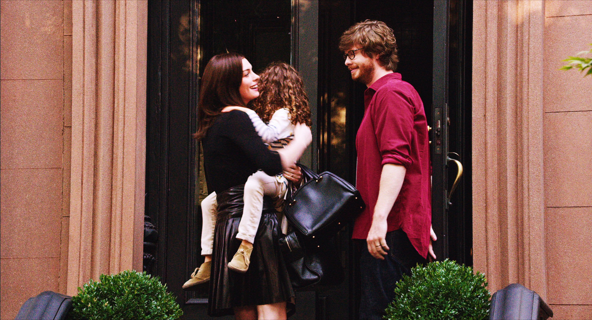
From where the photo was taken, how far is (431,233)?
6.56m

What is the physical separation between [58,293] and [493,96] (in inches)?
127

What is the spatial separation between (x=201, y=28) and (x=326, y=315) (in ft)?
8.47

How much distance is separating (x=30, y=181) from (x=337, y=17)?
298 centimetres

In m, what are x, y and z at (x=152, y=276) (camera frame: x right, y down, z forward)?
(-1.15, 0.93, 8.59)

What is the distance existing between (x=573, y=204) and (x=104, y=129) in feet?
11.3

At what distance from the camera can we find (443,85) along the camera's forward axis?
6.94m

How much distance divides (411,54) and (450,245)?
406 cm

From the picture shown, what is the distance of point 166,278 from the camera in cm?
866

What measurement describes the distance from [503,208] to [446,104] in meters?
0.93

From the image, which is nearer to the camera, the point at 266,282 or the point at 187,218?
the point at 266,282

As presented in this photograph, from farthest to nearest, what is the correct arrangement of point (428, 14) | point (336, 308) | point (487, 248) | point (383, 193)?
point (428, 14), point (336, 308), point (487, 248), point (383, 193)

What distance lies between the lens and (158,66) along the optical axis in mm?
8789

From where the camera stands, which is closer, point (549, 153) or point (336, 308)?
point (549, 153)

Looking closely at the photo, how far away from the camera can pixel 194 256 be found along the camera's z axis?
870 centimetres

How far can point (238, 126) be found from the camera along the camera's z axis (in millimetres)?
5777

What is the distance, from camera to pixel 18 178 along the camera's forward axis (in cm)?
831

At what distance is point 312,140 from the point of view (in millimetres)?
8570

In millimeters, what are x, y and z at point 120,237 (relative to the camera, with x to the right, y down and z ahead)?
(-1311, 582, 8047)

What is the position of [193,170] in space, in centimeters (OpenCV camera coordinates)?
(-84, 8, 873)

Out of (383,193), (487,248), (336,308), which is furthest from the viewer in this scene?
(336,308)

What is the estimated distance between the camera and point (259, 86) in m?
6.81

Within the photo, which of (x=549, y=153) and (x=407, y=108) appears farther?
(x=549, y=153)
